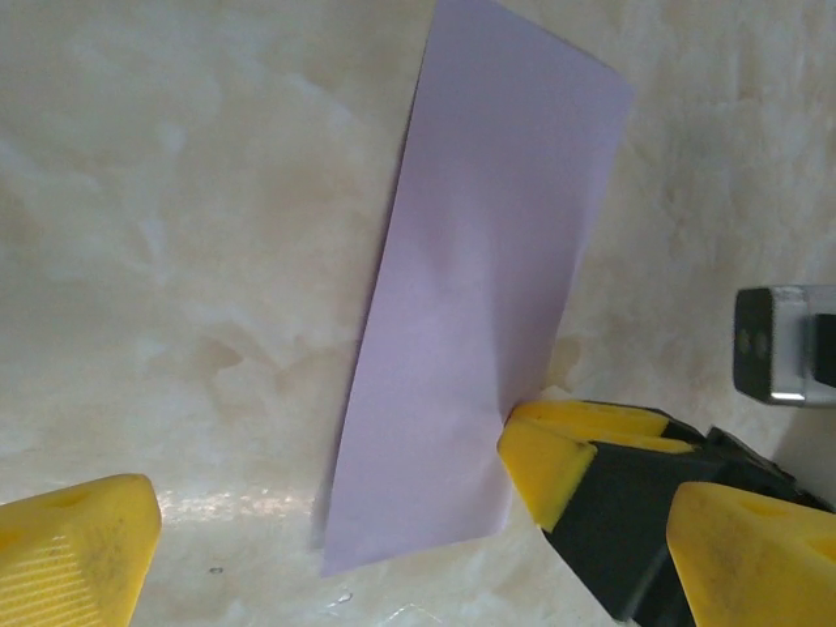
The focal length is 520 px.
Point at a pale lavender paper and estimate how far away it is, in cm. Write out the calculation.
Position in the image: (515, 127)
Edges: (422, 548), (538, 28)
Size in pixels = √((538 − 422)² + (548 − 28)²) = 533 px
True size ≈ 20.2 cm
Depth = focal length × true size ÷ size in pixels = 520 × 20.2 ÷ 533 = 19.7 cm
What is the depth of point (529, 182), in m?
0.195
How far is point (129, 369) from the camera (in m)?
0.127
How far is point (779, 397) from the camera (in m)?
0.172
